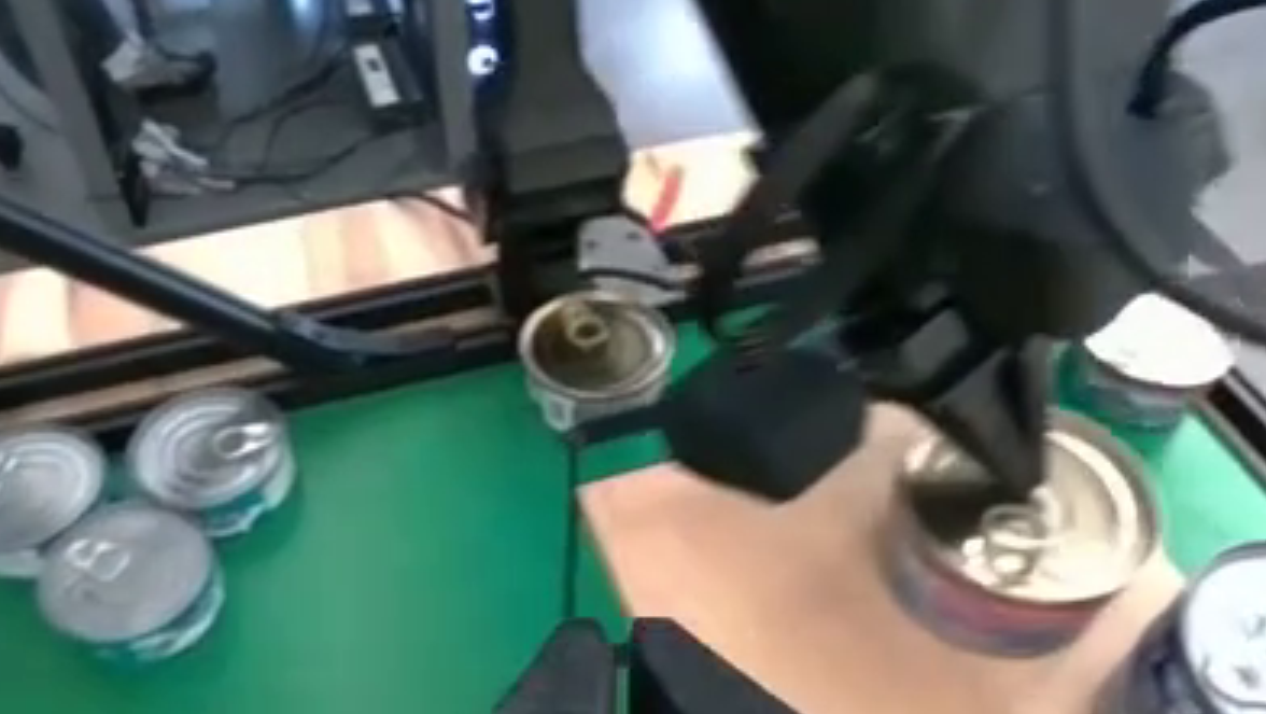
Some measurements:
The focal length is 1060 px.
Judging by the image, how wide do you think the silver tin near (208, 453) is?
around 3.7 inches
distance camera the silver tin near (208, 453)
around 23.2 inches
